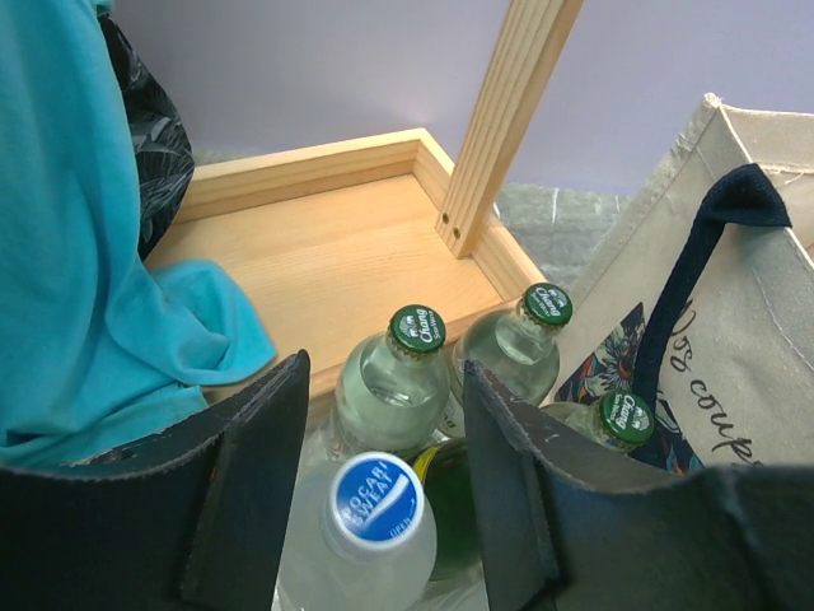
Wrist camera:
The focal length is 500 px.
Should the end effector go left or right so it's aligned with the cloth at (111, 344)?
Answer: left
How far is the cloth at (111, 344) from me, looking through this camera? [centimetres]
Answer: ~33.5 cm
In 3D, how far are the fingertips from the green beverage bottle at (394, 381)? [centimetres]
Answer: ~10.6 cm
